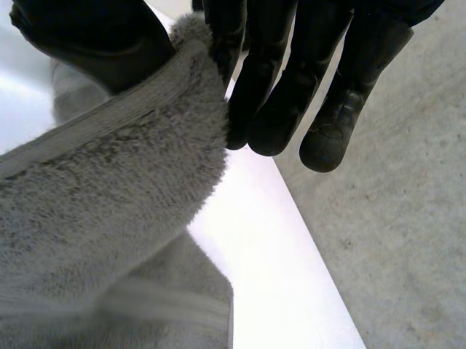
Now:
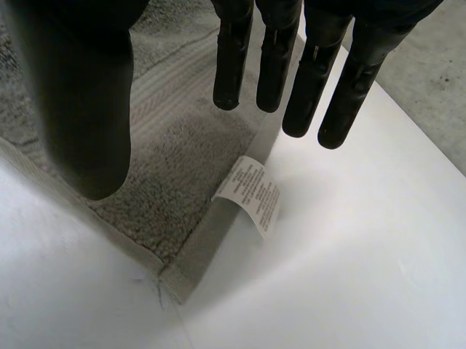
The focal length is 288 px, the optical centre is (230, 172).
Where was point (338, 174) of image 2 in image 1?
[255, 331]
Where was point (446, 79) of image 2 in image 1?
[349, 242]
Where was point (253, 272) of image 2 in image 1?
out of view
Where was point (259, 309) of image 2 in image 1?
out of view
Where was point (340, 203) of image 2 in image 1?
out of view
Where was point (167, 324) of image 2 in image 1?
out of view
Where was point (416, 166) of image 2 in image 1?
[314, 312]
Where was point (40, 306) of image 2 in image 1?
out of view
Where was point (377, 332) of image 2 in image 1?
out of view
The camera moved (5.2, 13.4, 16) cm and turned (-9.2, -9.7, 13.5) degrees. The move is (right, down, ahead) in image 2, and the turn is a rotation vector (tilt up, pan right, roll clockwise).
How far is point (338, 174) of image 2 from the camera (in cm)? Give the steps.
Same point in image 1: (255, 331)
Lens distortion: small
With the camera's turn undone = (255, 331) rotated by (9.2, 9.7, -13.5) degrees = (332, 265)
Shift in y = 265 − 174 = 91 px
Pixels from centre = 265 − 172 = 93 px
Depth = (focal length × move down − pixels from centre × move ahead) ÷ shift = (288 × 13.4 − 93 × 16) ÷ 91 = (3859.2 − 1488) ÷ 91 = 2371.2 ÷ 91 = 26.1 cm
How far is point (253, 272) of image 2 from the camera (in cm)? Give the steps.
Same point in image 1: out of view, so can't triangulate
Estimated depth ≈ 15.7 cm
